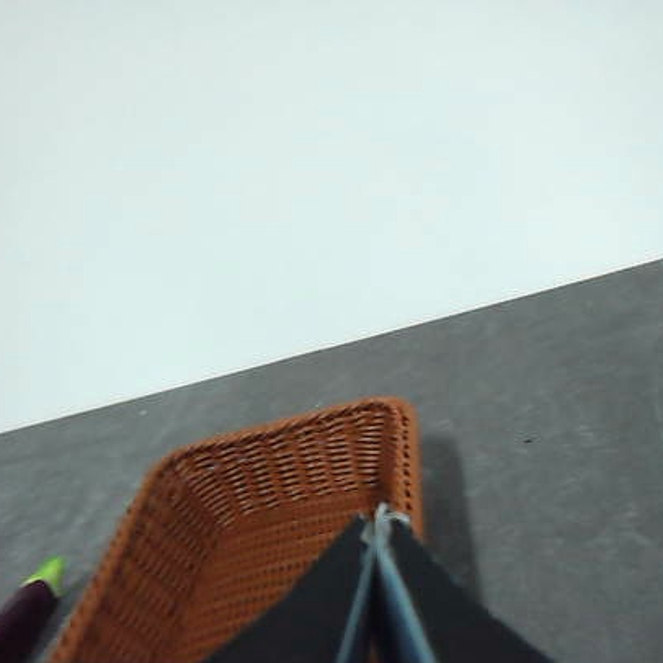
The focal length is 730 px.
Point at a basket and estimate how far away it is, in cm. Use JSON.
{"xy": [257, 529], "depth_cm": 50.8}
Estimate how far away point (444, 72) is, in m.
0.667
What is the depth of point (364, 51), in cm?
65.9
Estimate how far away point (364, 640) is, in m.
0.108
